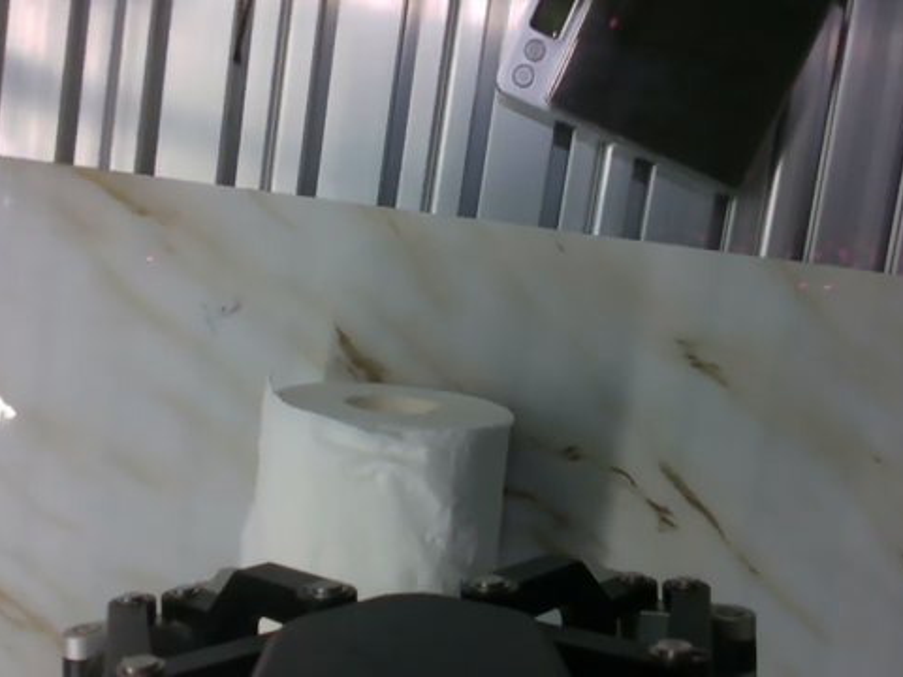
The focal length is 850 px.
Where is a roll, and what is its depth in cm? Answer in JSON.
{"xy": [380, 486], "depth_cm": 32.4}
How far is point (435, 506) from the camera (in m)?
0.33
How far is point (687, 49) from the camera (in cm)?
38.9
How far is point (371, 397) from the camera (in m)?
0.39
